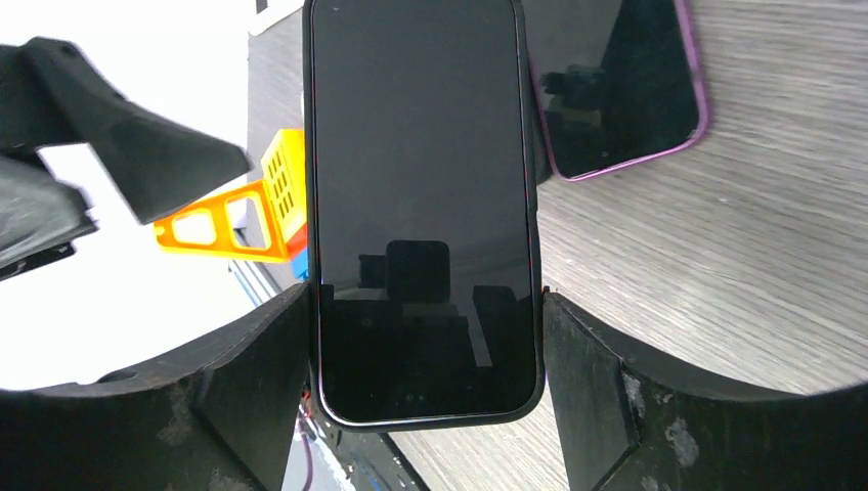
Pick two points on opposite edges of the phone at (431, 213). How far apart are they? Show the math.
True span ≈ 7.0 cm
Endpoints: (309, 217), (535, 211)
Span in pixels = √((535 - 309)² + (217 - 211)²) = 226 px
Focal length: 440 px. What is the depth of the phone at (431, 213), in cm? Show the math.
Distance = focal length × true span / span in pixels = 440 × 7.0 / 226 = 13.6 cm
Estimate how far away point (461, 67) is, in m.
0.141
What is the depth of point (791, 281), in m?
0.162
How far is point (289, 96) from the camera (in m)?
0.476
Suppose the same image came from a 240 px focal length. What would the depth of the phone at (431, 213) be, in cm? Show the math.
Distance = focal length × true span / span in pixels = 240 × 7.0 / 226 = 7.4 cm
